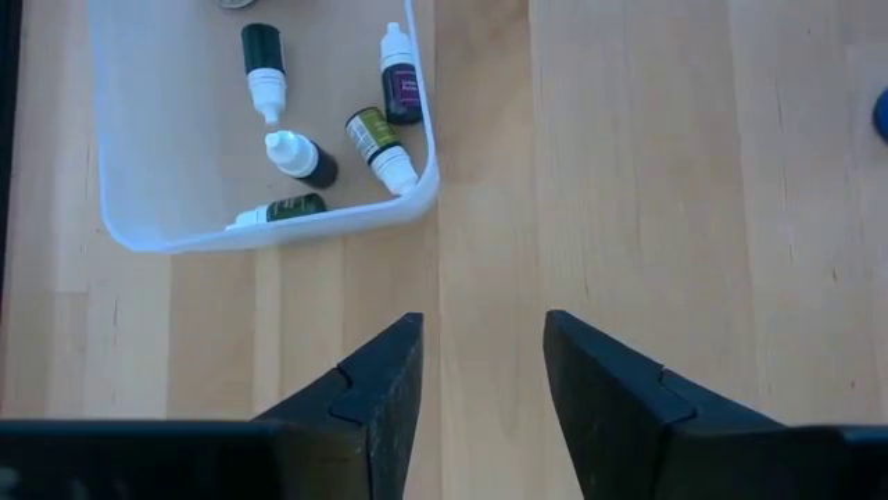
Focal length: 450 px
Question: To pick up the white cap at <292, 150>, how wide is it across?
Answer: From the image, the width of the white cap at <292, 150> is estimated at 22 millimeters.

Question: The white cap at <292, 150> is how far from the camera?
Answer: From where the picture was taken, the white cap at <292, 150> is about 193 millimeters away.

Question: The bottle at <368, 129> — depth?
Answer: Measured from the camera, the bottle at <368, 129> is 208 millimeters away.

Question: If I drew a straight line from the white cap at <292, 150> to the bottle at <368, 129>, how long would it be?
Answer: A straight line from the white cap at <292, 150> to the bottle at <368, 129> would be 36 millimeters long.

